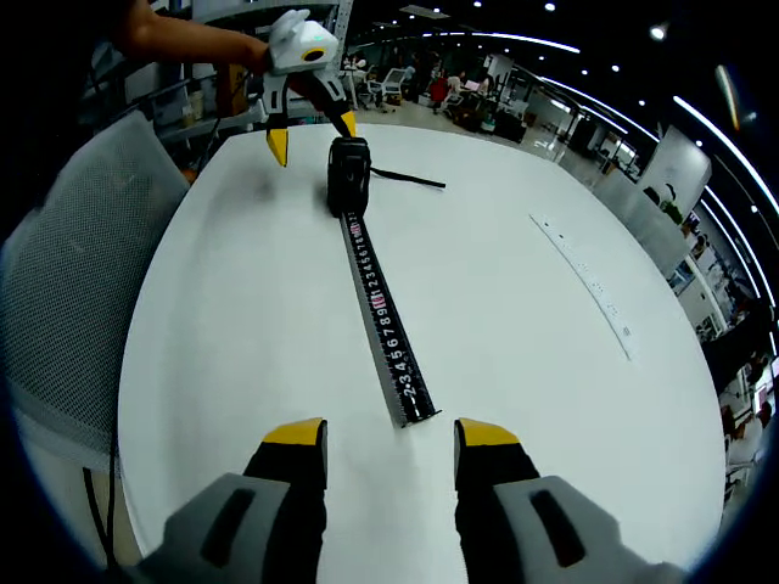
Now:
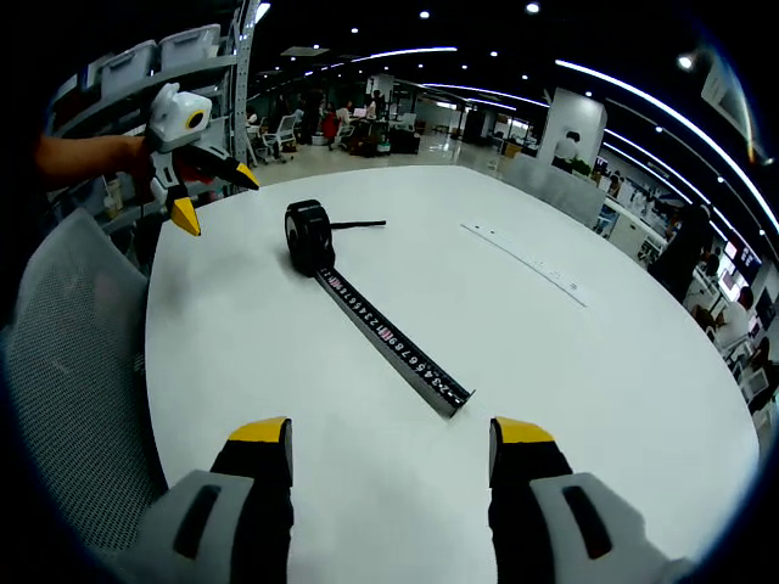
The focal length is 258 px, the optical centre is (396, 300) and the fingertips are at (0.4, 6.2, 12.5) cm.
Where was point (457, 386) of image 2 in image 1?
[425, 395]
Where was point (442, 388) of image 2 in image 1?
[407, 390]
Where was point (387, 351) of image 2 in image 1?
[370, 321]
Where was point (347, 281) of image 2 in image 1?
[367, 231]
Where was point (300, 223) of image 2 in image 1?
[338, 157]
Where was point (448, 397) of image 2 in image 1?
[409, 404]
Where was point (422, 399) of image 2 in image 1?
[382, 395]
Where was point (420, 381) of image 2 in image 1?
[386, 371]
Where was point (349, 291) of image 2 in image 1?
[365, 242]
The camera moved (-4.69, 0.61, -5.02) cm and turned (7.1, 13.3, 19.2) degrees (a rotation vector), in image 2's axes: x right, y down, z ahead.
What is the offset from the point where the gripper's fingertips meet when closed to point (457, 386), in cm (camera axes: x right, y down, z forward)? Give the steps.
Match in image 1: (425, 395)
Lens distortion: small
Corrected for the turn = (425, 395) rotated by (-7.1, -13.3, -19.2) degrees = (402, 426)
Disparity in x = 402 - 457 = -55 px
Pixels from centre = 402 - 396 = 6 px
Depth = (focal length * move right - pixels from centre * move ahead) / disparity = (258 * (-4.69) - 6 * (-5.02)) / (-55) = (-1210.02 - (-30.12)) / (-55) = -1179.9 / (-55) = 21.5 cm
Right of the camera: about 5.4 cm
Down from the camera: about 7.7 cm
From the fingertips = (right, down, depth) - fingertips = (5.4, 7.7, 21.5) - (0.4, 6.2, 12.5) = (5.0, 1.5, 9.0) cm
Between the fingers? no
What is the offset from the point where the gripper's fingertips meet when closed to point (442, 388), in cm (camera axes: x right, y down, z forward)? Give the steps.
Match in image 1: (407, 390)
Lens distortion: small
Corrected for the turn = (407, 390) rotated by (-7.1, -13.3, -19.2) degrees = (383, 429)
Disparity in x = 383 - 442 = -59 px
Pixels from centre = 383 - 396 = -13 px
Depth = (focal length * move right - pixels from centre * move ahead) / disparity = (258 * (-4.69) - (-13) * (-5.02)) / (-59) = (-1210.02 - 65.26) / (-59) = -1275.28 / (-59) = 21.6 cm
Right of the camera: about 4.1 cm
Down from the camera: about 7.9 cm
From the fingertips = (right, down, depth) - fingertips = (4.1, 7.9, 21.6) - (0.4, 6.2, 12.5) = (3.7, 1.7, 9.1) cm
Between the fingers? no
